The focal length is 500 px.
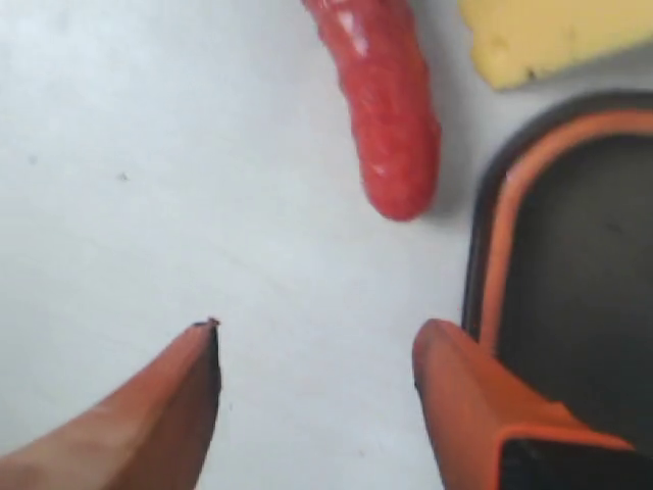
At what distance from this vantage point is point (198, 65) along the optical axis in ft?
0.616

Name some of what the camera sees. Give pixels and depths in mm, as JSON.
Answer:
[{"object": "small glossy red sausage", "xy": [384, 113], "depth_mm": 150}, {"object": "small yellow-orange cheese wedge", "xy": [541, 36], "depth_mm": 150}]

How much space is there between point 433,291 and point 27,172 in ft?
0.571

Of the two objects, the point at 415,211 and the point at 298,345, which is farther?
the point at 298,345

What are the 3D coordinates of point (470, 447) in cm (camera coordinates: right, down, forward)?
(2.5, 3.8, 8.5)

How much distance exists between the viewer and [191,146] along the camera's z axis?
0.644ft

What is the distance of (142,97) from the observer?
195mm

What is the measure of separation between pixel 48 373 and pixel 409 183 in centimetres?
19.3

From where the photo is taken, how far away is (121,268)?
0.215m

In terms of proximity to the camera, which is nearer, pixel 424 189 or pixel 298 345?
pixel 424 189

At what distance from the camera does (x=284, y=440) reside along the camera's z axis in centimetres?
21.8

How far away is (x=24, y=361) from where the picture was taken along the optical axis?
0.778 feet

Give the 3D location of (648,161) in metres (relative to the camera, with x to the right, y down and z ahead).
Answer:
(0.104, -0.019, 0.163)

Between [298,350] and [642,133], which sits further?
[298,350]

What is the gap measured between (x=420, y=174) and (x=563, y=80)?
0.059m

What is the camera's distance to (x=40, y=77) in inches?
7.93

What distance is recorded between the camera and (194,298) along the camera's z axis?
0.212 m

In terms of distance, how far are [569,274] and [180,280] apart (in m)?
0.150
